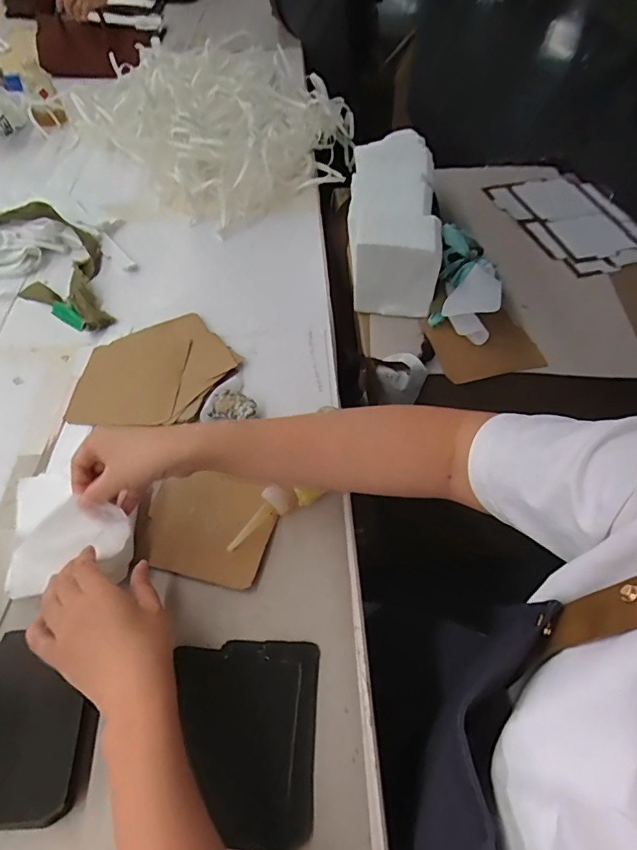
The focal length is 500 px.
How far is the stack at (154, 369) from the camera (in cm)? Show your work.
Edge pixels: (64, 419), (242, 360)
Real size ≈ 23.8 cm
Apparent size = sqrt((242 - 64)^2 + (419 - 360)^2) = 188 px
Depth = focal length * real size / apparent size = 500 * 23.8 / 188 = 63.3 cm
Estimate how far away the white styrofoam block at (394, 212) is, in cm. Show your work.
Edge pixels: (395, 131), (395, 317)
Real size ≈ 27.0 cm
Apparent size = 317 - 131 = 186 px
Depth = focal length * real size / apparent size = 500 * 27.0 / 186 = 72.6 cm
